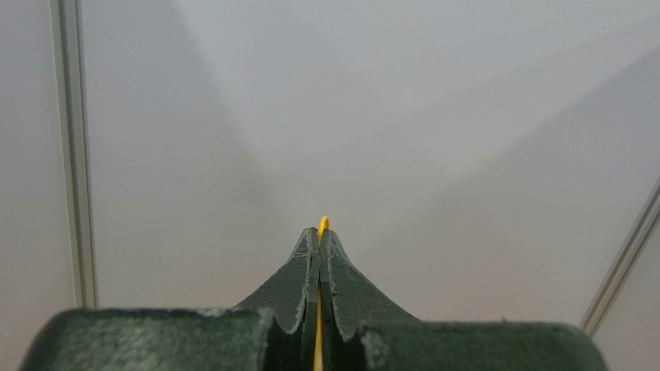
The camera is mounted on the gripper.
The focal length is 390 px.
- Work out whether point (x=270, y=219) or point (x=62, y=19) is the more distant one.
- Point (x=270, y=219).
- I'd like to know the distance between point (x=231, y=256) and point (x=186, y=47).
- Around 15.9 inches.
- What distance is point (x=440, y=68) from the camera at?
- Around 27.6 inches.
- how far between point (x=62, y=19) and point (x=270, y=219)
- Around 18.1 inches.
